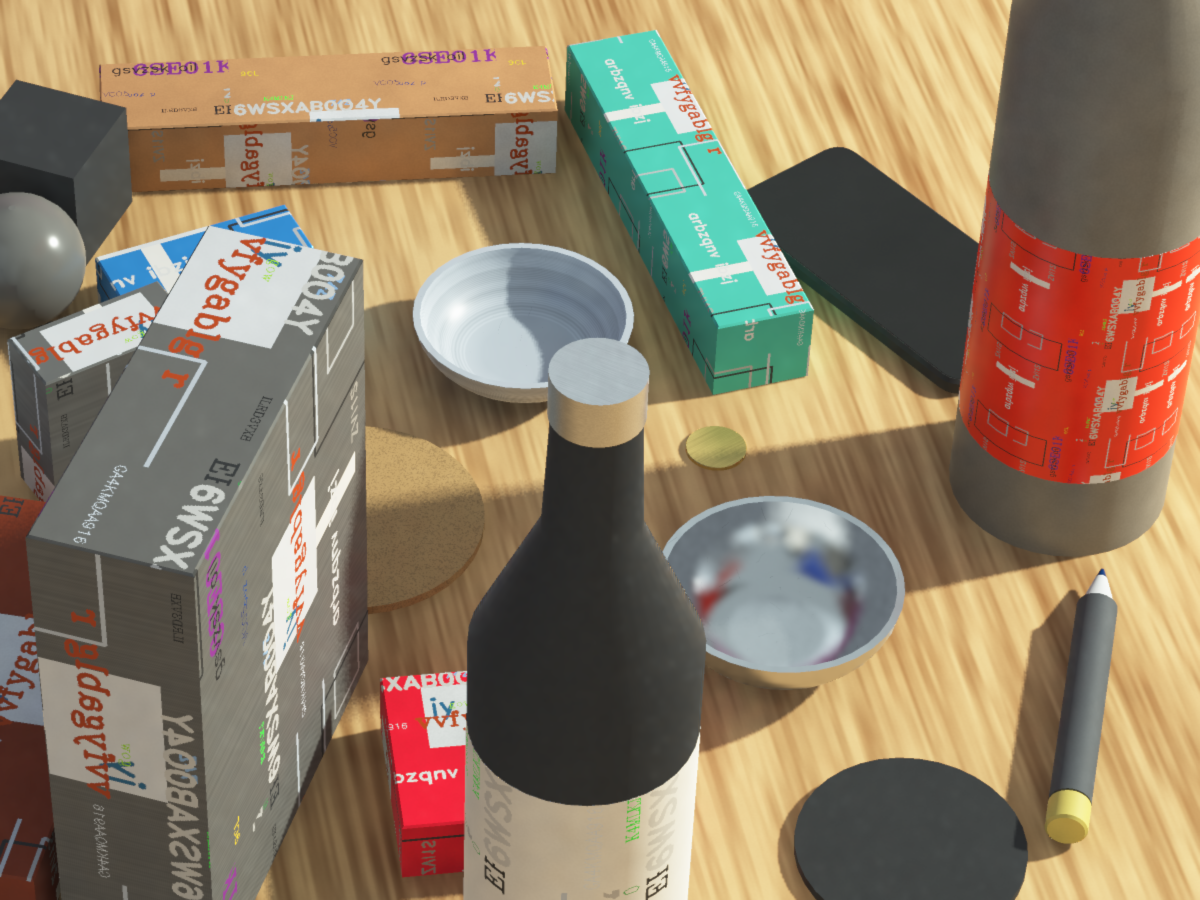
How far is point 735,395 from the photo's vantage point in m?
1.558

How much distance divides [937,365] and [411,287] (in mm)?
226

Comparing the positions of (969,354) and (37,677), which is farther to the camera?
(969,354)

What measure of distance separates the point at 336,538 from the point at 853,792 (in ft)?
0.708

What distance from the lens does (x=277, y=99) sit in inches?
64.34

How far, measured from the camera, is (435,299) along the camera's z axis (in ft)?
5.145

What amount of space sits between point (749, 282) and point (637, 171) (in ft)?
0.277

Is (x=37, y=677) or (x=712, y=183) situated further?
(x=712, y=183)

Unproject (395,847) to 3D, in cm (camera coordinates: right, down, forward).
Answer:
(-7.5, 14.5, 137.3)

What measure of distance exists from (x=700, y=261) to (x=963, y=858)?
0.309 meters

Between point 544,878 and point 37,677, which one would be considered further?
point 37,677

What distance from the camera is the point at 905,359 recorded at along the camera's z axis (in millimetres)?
1575

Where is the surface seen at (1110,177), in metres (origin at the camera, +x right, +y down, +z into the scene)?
(0.185, -0.099, 1.364)

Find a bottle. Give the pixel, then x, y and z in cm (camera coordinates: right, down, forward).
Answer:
(585, 670), at (-0.4, 6.8, 116.0)

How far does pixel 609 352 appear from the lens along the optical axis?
44.17 inches

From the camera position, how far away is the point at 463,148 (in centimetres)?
164.5

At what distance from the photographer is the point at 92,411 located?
146.2 centimetres

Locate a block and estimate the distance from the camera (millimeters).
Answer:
(67, 156), 1576 millimeters

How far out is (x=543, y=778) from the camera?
1186mm
